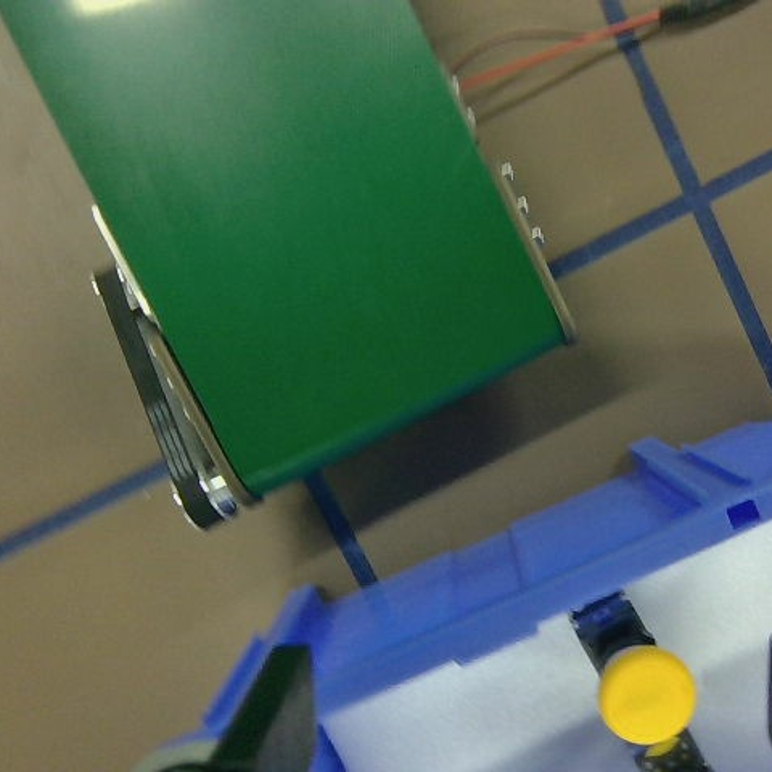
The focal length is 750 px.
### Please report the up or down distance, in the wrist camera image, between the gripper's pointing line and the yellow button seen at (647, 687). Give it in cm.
7.6 down

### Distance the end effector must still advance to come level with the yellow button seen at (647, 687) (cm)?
13.1

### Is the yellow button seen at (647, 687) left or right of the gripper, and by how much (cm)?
5.3 right

